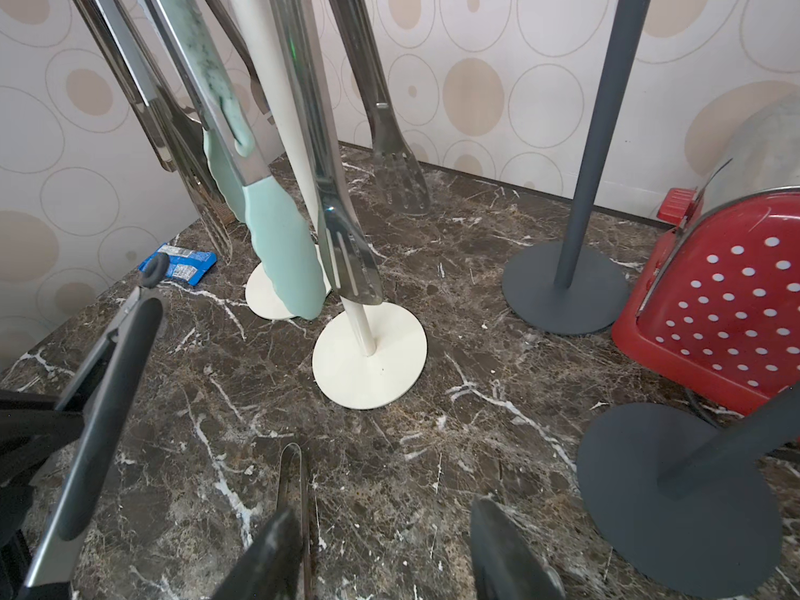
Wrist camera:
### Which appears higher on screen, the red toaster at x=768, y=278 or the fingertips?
The red toaster at x=768, y=278.

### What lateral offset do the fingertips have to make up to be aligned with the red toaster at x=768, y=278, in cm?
26 centimetres right.

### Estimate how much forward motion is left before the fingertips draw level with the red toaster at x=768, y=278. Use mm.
164 millimetres.

